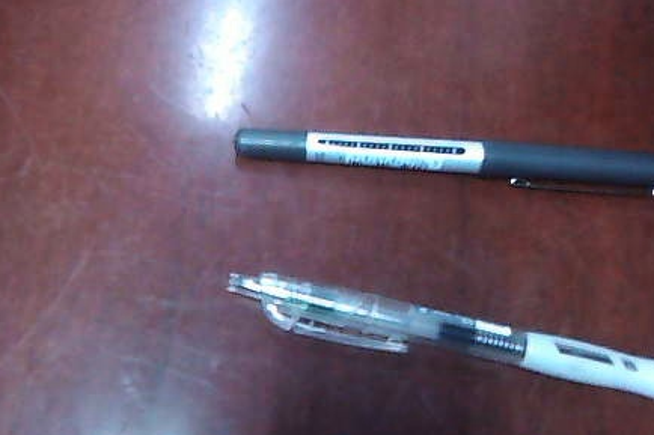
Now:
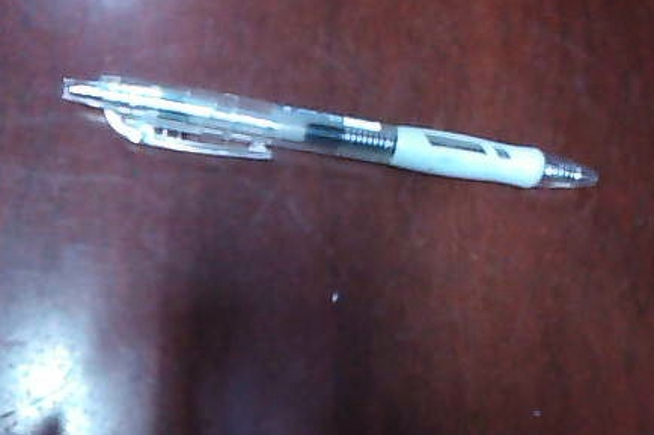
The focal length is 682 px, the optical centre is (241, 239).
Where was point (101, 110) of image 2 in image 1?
[259, 301]
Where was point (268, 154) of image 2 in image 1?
[404, 348]
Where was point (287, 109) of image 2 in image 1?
[422, 309]
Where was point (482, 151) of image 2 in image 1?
[610, 361]
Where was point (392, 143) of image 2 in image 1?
[522, 348]
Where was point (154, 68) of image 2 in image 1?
[304, 265]
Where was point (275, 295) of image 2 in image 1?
out of view
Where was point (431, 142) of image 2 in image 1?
[560, 350]
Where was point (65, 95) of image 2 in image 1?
[230, 287]
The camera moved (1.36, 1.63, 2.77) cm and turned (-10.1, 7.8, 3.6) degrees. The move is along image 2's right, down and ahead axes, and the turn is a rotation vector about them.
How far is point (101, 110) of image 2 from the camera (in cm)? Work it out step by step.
Match in image 1: (259, 301)
Lens distortion: small
Without the rotation = (259, 301) rotated by (10.1, -7.8, -3.6) degrees = (166, 182)
Disparity in y = 182 - 110 = 72 px
Pixels from centre = 182 - 239 = -57 px
Depth = (focal length * move down - pixels from centre * move ahead) / disparity = (682 * 1.63 - (-57) * 2.77) / 72 = (1111.66 - (-157.89)) / 72 = 1269.55 / 72 = 17.6 cm
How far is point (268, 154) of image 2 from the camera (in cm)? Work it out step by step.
Match in image 1: (404, 348)
Lens distortion: small
Without the rotation = (404, 348) rotated by (10.1, -7.8, -3.6) degrees = (309, 218)
Disparity in y = 218 - 154 = 64 px
Pixels from centre = 218 - 239 = -21 px
Depth = (focal length * move down - pixels from centre * move ahead) / disparity = (682 * 1.63 - (-21) * 2.77) / 64 = (1111.66 - (-58.17)) / 64 = 1169.83 / 64 = 18.3 cm
